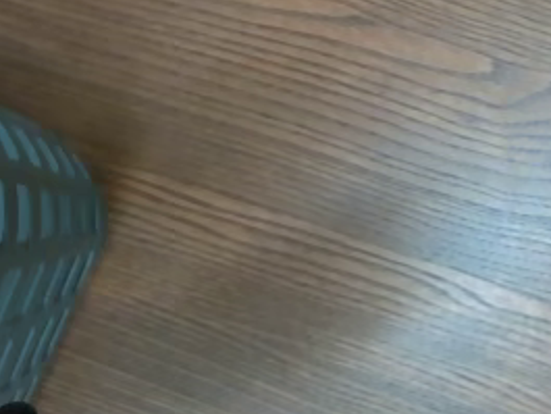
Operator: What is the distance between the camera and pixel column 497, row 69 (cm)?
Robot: 37.3
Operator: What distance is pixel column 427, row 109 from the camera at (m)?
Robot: 0.378
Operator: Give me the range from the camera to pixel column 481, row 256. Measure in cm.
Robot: 37.2
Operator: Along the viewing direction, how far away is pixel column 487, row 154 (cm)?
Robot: 37.3
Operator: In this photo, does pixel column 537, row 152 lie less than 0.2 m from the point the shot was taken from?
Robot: no
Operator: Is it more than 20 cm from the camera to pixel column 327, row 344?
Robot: yes
